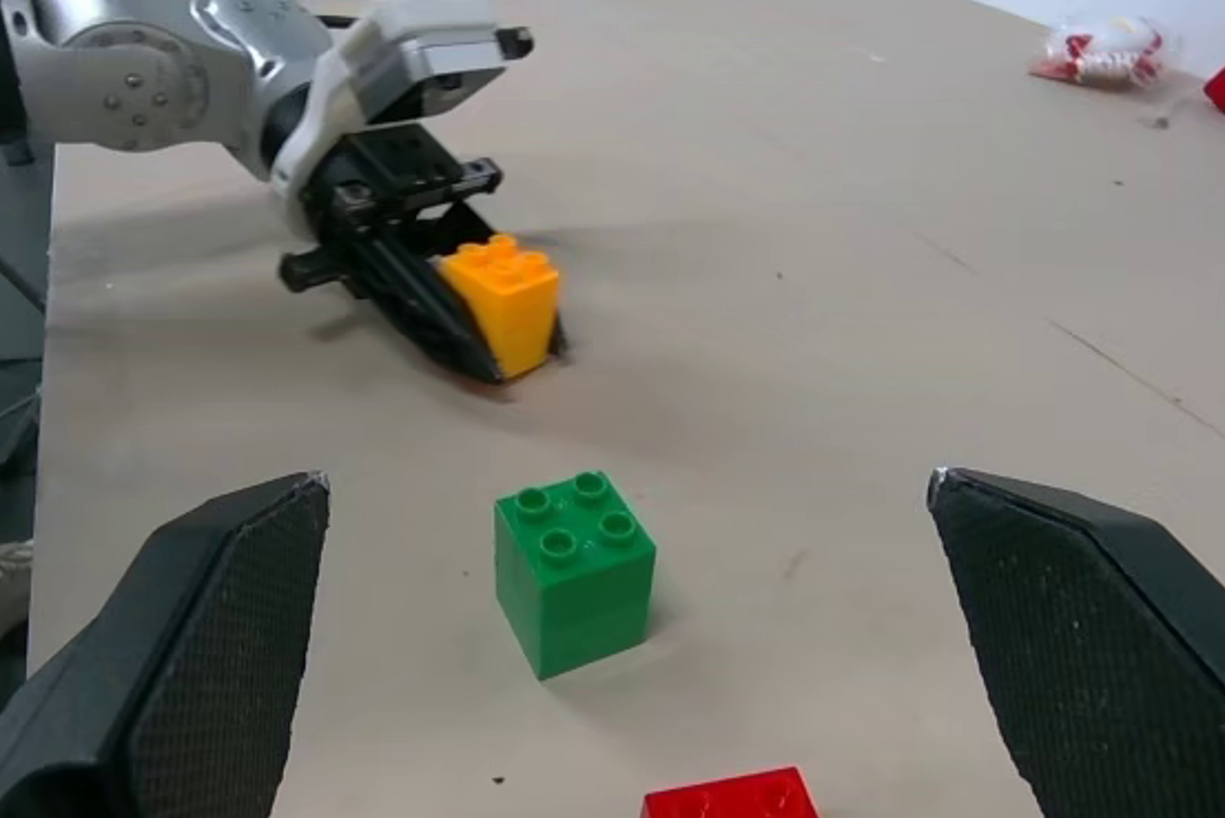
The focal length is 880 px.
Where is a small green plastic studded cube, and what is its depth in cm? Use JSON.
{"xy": [574, 559], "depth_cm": 20.5}
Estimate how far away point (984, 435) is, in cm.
29.5
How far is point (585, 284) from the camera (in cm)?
36.3
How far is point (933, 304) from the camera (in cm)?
36.3
